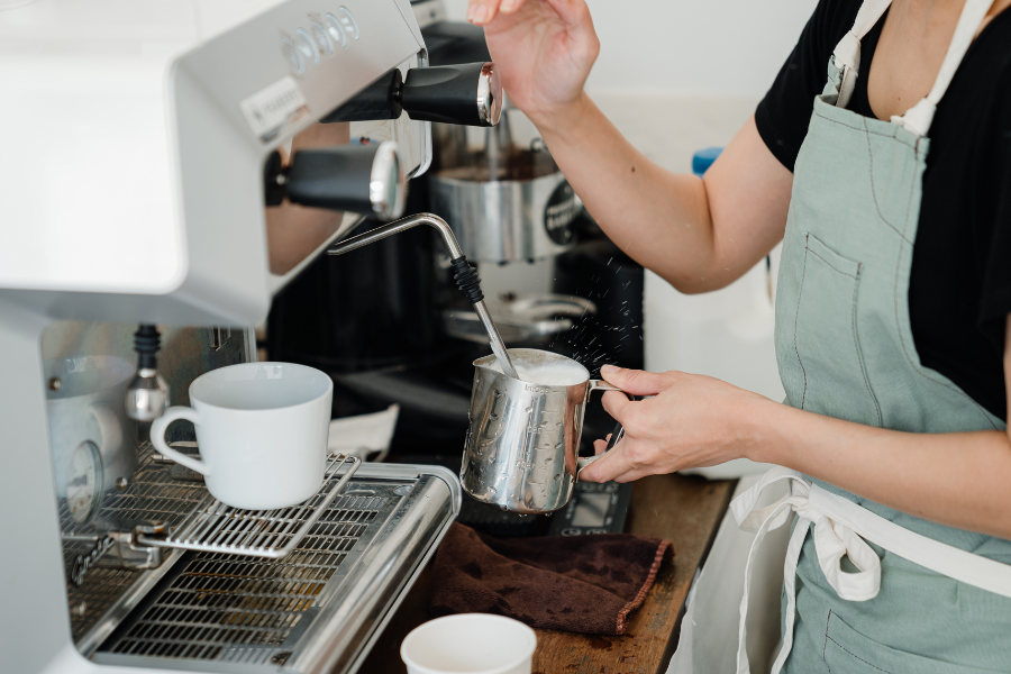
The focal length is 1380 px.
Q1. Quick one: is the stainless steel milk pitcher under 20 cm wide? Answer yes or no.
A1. yes

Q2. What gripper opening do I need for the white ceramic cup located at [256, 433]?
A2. roughly 9.5 cm

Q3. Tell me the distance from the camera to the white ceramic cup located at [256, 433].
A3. roughly 87.1 cm

